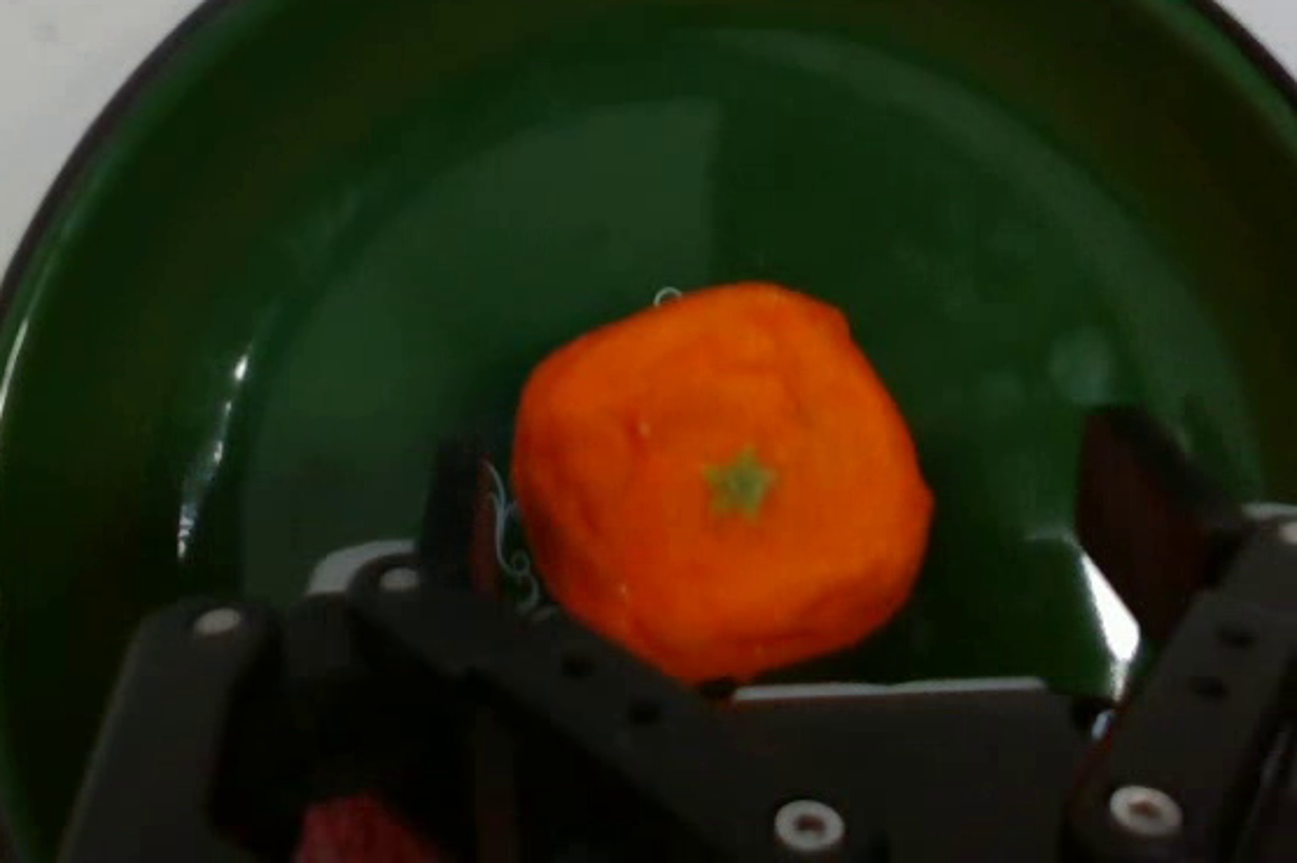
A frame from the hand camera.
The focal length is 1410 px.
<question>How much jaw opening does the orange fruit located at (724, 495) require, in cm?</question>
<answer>About 5.4 centimetres</answer>
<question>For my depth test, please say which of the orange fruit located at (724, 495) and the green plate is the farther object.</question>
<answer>The green plate</answer>
